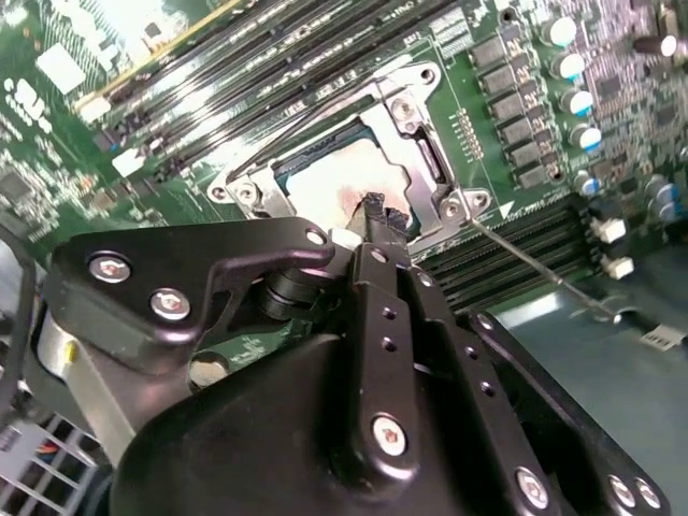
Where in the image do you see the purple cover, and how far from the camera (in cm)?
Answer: no purple cover in this image
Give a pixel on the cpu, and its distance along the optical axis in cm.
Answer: (x=328, y=182), 17 centimeters
